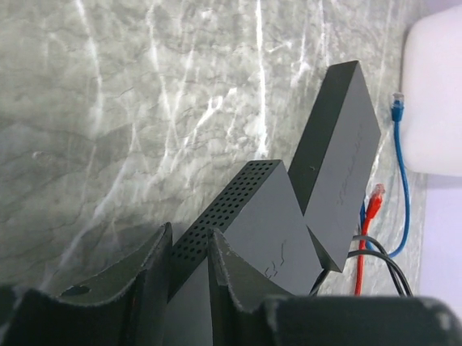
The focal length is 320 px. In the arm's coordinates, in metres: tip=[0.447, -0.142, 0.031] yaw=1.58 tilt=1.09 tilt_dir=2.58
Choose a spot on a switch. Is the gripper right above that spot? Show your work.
Switch: at (264, 218)
Going straight down, the gripper lands at: (163, 229)
Gap right in the picture ≈ 0.051 m
Gap up in the picture ≈ 0.005 m
Picture right, in the arm's axes = (cos(yaw), sin(yaw)) = (cos(1.58), sin(1.58)) = (-0.009, 1.000)
Picture up, in the arm's axes = (-sin(yaw), cos(yaw)) = (-1.000, -0.009)
Move = gap right * picture right + gap up * picture up = 0.051 * (-0.009, 1.000) + 0.005 * (-1.000, -0.009) = (-0.005, 0.051) m
New position = tip + move = (0.447, -0.142) + (-0.005, 0.051) = (0.442, -0.091) m
Distance to move = sqrt((-0.005)^2 + 0.051^2) = 0.051 m
Lined up (within 0.02 m)? 0.051 >= 0.02, so no
